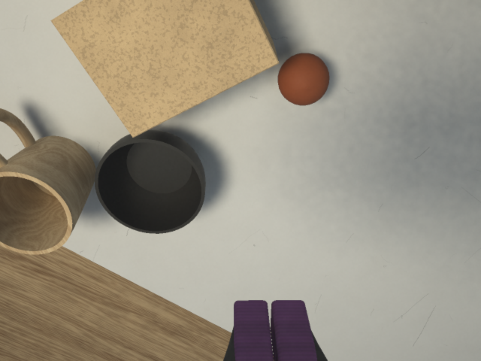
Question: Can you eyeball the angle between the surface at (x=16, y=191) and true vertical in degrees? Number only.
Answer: 5

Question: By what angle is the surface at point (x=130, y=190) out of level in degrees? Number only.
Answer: 59

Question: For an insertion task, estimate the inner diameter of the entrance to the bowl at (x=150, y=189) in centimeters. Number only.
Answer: 8

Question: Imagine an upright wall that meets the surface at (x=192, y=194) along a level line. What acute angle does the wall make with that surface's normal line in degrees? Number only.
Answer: 66

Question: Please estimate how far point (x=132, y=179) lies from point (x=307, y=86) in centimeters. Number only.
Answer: 18

